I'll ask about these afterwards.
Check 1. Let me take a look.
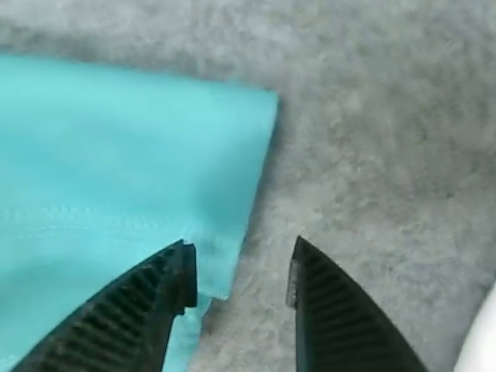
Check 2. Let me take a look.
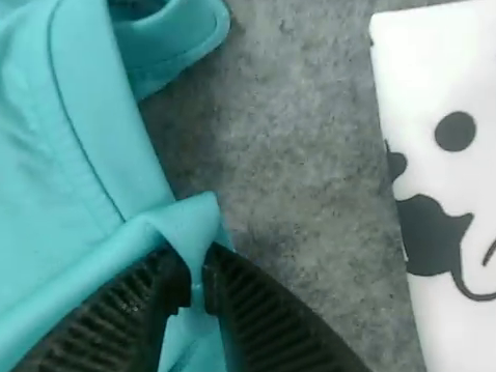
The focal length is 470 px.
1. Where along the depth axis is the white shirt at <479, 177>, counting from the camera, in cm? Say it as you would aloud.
Twelve centimetres.
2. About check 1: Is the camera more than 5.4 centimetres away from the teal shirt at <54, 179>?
Yes.
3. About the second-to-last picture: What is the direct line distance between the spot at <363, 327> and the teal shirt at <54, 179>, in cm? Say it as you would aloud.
Eight centimetres.
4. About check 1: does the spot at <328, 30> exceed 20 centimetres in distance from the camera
No.
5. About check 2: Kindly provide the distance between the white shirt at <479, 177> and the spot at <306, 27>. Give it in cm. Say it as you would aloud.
Six centimetres.
